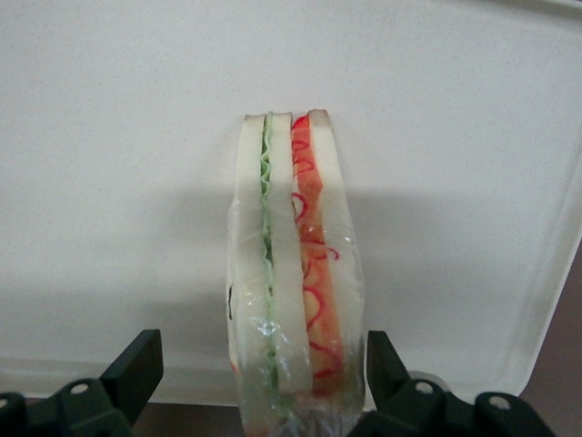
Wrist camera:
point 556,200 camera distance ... 9 inches
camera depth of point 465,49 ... 8 inches
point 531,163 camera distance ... 8 inches
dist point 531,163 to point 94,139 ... 10 inches
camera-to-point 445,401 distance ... 4 inches
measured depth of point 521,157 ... 8 inches
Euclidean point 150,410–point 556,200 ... 12 inches
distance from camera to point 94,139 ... 7 inches
